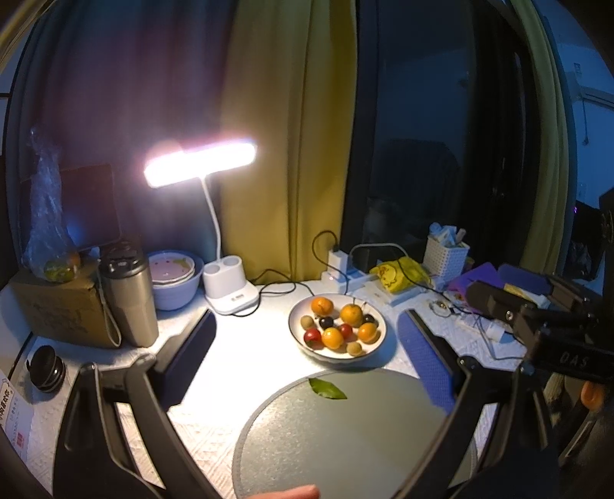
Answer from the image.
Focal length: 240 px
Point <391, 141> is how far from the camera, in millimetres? 566
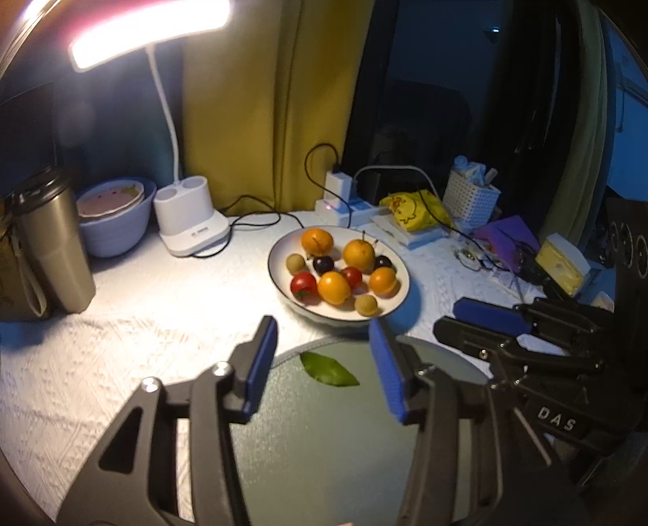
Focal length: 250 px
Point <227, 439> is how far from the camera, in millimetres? 50
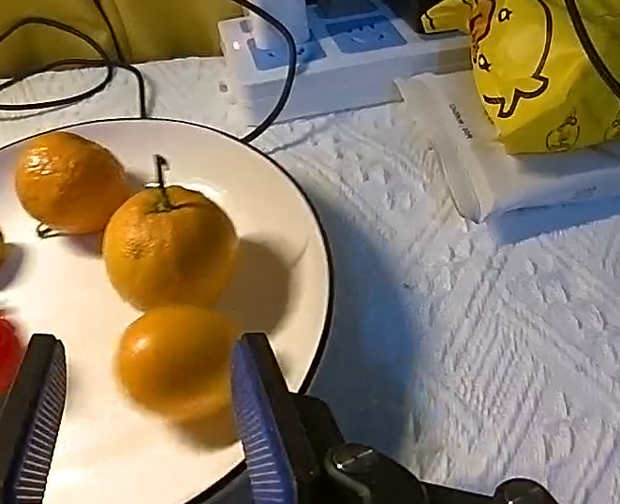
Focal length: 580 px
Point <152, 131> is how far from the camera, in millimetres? 224
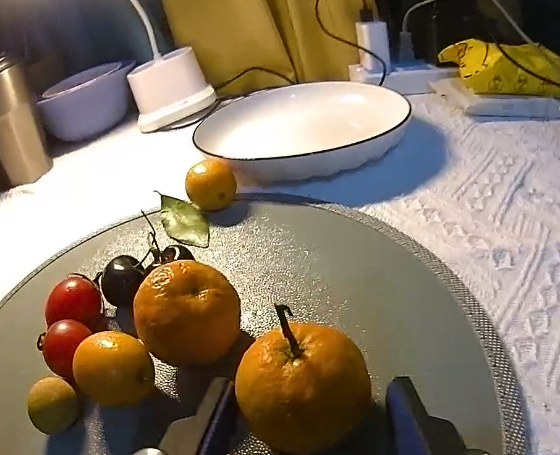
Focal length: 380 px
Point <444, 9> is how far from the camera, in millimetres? 347
